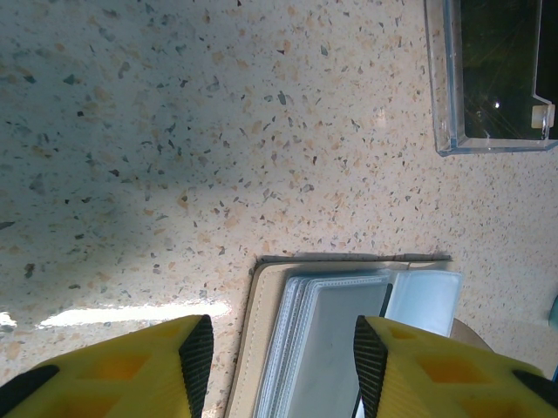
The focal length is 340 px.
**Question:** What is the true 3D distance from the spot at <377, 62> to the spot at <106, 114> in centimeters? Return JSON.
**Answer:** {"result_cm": 11.2}

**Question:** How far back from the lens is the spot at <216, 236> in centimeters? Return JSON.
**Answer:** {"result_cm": 12.5}

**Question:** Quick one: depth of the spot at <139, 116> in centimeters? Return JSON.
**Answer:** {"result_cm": 10.0}

